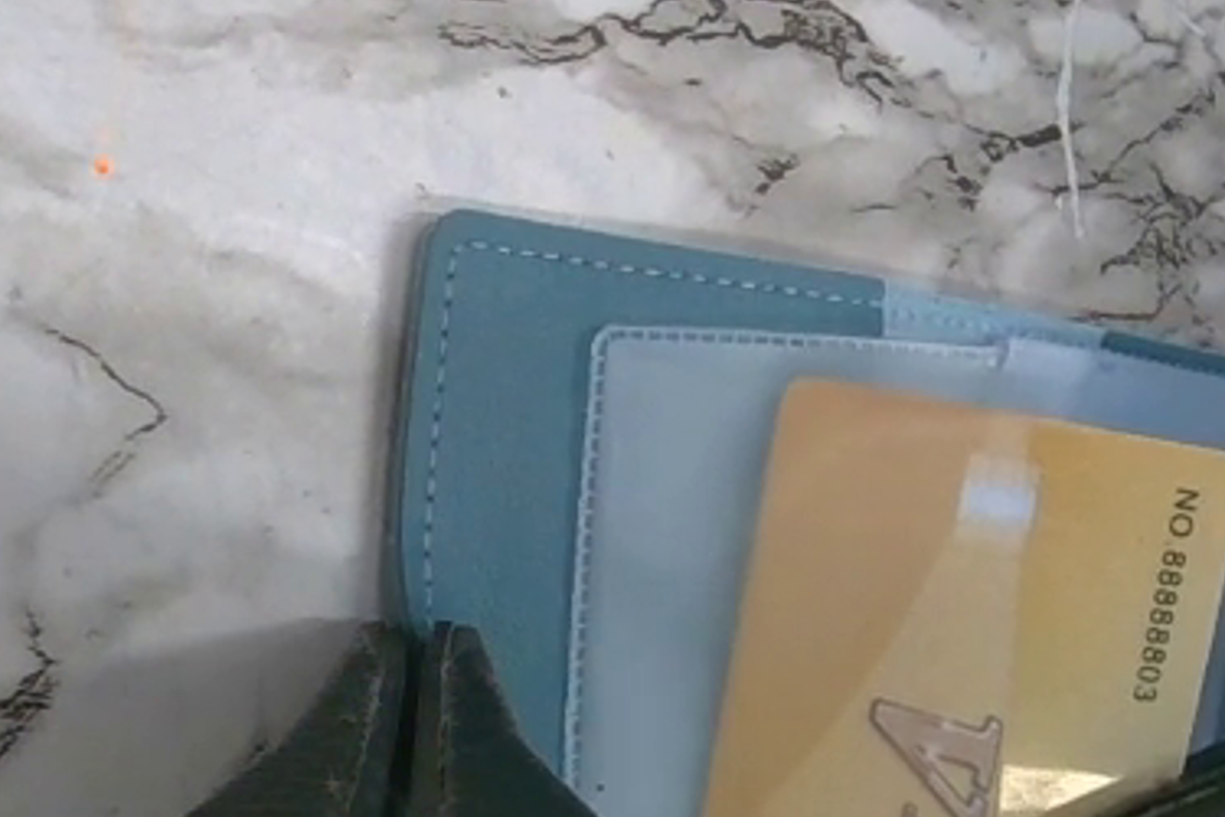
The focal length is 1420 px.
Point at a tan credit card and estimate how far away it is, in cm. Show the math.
Position in the image: (958, 638)
Edges: (736, 631), (1192, 716)
Apparent size = sqrt((1192 - 736)^2 + (716 - 631)^2) = 464 px
Physical size: about 5.3 cm
Distance from the camera = focal length * physical size / apparent size = 1420 * 5.3 / 464 = 16.2 cm
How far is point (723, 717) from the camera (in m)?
0.166
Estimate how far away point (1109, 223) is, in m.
0.210
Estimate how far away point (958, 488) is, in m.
0.167
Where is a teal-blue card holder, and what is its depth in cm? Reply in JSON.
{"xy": [488, 413], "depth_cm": 15.5}
